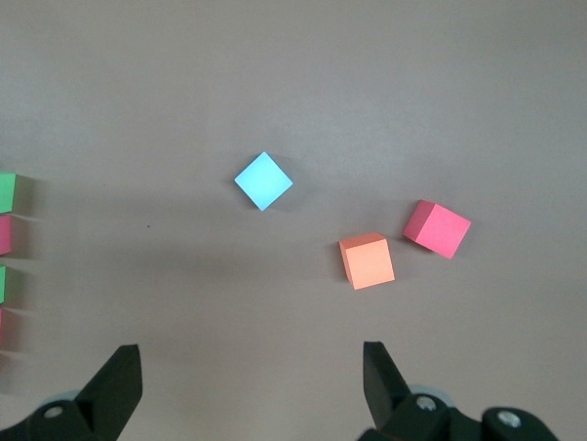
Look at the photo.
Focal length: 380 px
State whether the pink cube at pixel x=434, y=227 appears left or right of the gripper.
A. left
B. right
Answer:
B
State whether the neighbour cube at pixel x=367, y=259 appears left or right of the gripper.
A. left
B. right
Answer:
B
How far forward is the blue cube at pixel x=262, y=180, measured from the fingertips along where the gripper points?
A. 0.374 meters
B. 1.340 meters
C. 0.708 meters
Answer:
A
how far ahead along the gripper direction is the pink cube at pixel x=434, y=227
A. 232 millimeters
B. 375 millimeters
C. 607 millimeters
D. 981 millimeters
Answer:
B
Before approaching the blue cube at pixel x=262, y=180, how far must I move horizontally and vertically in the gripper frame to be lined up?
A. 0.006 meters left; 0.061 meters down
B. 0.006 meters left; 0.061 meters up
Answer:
B
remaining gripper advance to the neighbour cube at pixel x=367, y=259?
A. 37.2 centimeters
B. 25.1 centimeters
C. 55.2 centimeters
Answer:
A
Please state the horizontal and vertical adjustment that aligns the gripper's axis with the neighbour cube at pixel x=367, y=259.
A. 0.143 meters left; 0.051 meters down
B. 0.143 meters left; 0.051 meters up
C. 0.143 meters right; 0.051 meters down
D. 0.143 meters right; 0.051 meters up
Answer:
C
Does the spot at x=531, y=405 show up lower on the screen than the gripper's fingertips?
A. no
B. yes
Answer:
B
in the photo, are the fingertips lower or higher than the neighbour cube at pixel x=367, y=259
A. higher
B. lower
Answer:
B
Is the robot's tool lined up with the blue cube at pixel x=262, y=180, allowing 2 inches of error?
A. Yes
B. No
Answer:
B
